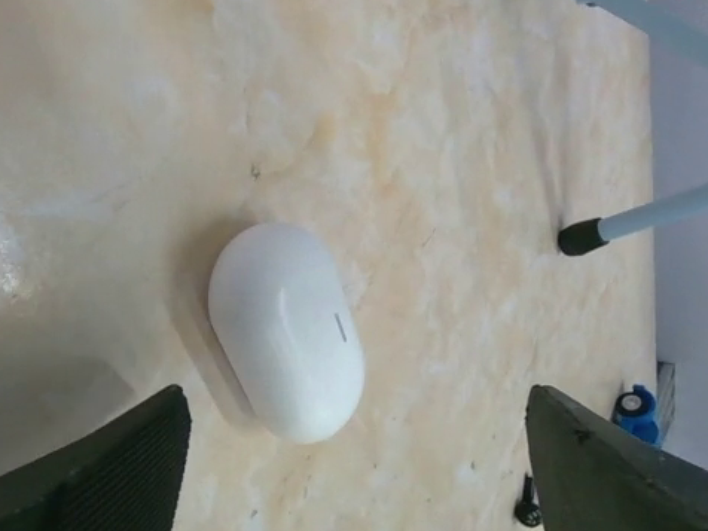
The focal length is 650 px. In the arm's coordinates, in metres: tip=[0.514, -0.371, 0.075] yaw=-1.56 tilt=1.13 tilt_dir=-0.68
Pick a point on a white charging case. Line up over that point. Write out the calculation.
White charging case: pixel (286, 330)
Where the gripper would land: (259, 386)
Offset right in the picture ≈ 0.000 m
Offset up in the picture ≈ 0.015 m
Picture right, in the arm's axes = (cos(yaw), sin(yaw)) = (cos(-1.56), sin(-1.56)) = (0.011, -1.000)
Picture up, in the arm's axes = (-sin(yaw), cos(yaw)) = (1.000, 0.011)
Move = offset right × picture right + offset up × picture up = 0.000 × (0.011, -1.000) + 0.015 × (1.000, 0.011) = (0.015, 0.000) m
New position = tip + move = (0.514, -0.371) + (0.015, 0.000) = (0.529, -0.371) m
Distance to move = √(0.015² + 0.000²) = 0.015 m
Lined up already (within 0.02 m)? 0.015 < 0.02, so yes
